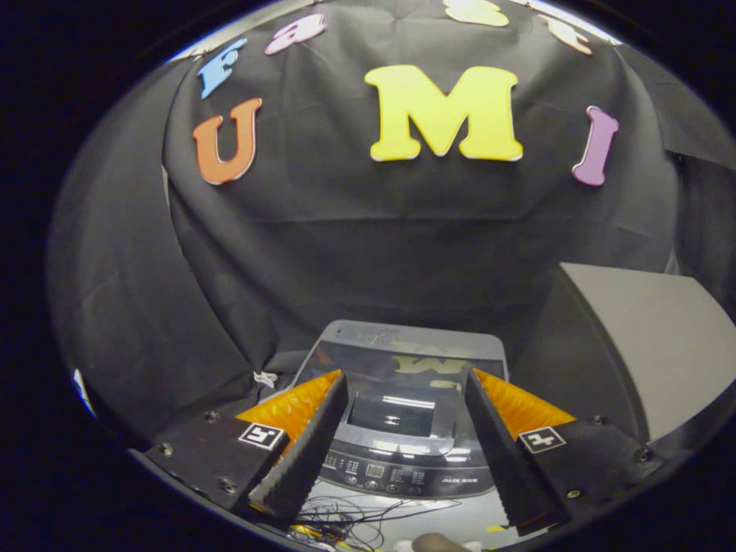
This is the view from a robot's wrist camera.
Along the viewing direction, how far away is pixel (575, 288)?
9.1 inches

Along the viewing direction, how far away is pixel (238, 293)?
37.3 inches

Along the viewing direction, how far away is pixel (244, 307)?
38.9 inches

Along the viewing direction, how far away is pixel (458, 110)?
16.8 inches

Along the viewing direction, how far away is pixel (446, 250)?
26.2 inches

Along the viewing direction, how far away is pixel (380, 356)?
17.4 inches

